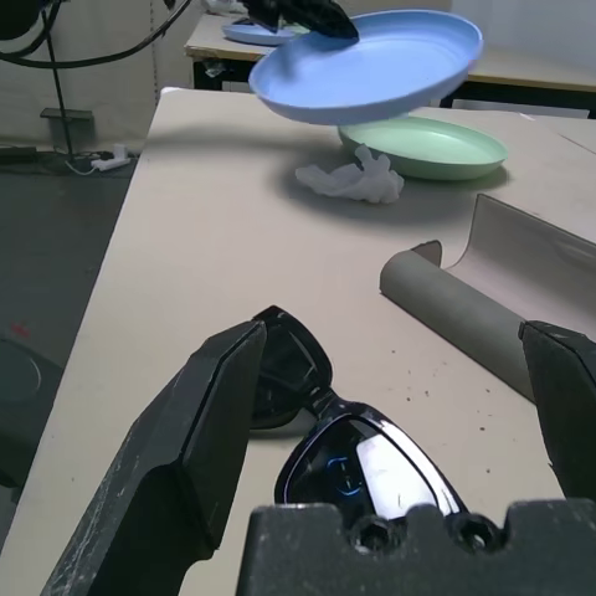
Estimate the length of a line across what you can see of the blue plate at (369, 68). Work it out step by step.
Actual size: about 18.2 cm
Opposite edges: (266, 103), (480, 32)
Size in pixels = sqrt((480 - 266)^2 + (103 - 32)^2) = 225 px
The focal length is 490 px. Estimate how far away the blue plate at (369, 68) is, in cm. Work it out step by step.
Depth = focal length * actual size / size in pixels = 490 * 18.2 / 225 = 39.6 cm
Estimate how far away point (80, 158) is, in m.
2.369
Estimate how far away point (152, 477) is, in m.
0.076
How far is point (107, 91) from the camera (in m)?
2.284
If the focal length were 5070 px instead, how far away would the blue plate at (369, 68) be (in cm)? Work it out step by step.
Depth = focal length * actual size / size in pixels = 5070 * 18.2 / 225 = 410.1 cm
